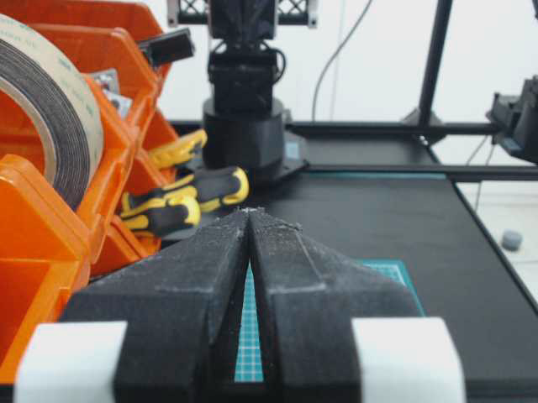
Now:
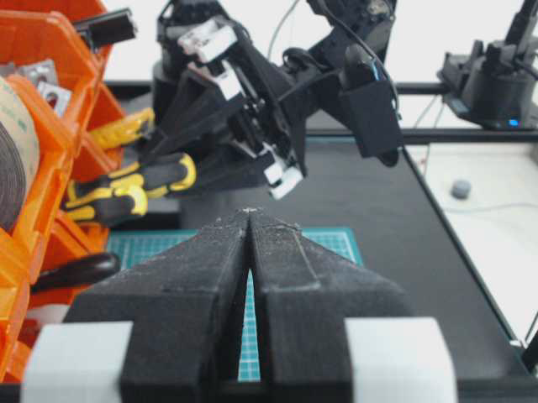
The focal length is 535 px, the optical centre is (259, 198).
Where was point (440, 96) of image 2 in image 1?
[490, 136]
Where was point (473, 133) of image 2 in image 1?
[527, 171]
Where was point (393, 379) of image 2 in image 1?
on the gripper
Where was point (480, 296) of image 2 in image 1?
out of view
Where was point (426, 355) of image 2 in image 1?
on the gripper
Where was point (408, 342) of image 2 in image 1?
on the gripper
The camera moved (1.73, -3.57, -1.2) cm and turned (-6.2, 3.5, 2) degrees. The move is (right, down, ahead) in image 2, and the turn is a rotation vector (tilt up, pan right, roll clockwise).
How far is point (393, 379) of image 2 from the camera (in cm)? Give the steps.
Same point in image 1: it moves with the camera, so can't triangulate
Estimated depth ≈ 4.6 cm
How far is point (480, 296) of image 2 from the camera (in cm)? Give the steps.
Same point in image 1: out of view, so can't triangulate
Estimated depth ≈ 53.3 cm
